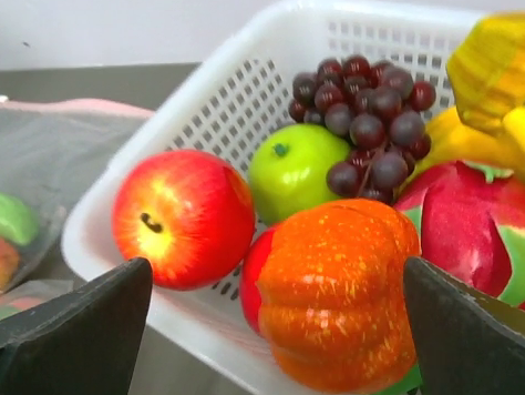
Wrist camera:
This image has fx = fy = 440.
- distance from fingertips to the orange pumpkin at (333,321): 2.7 cm
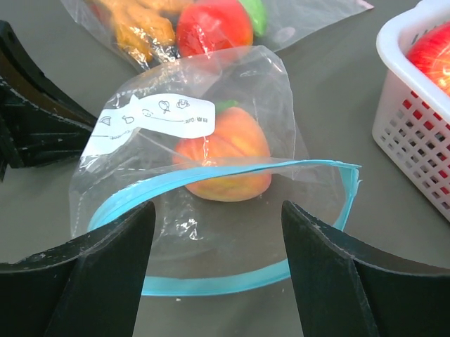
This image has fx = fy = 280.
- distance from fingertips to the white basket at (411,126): 16.6 cm
